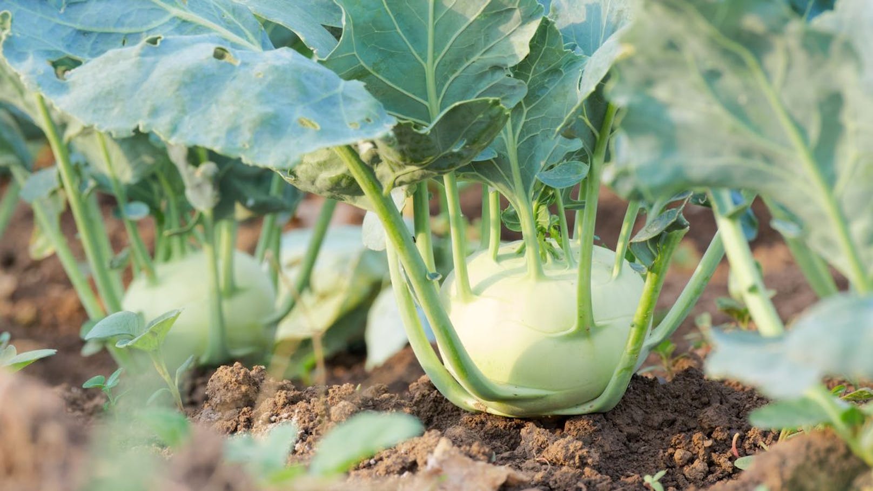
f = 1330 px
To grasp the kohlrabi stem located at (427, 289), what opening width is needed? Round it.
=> approx. 1 centimetre
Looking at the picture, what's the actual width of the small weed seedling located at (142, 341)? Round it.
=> approx. 4 centimetres
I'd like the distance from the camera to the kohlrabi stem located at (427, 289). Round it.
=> approx. 58 centimetres
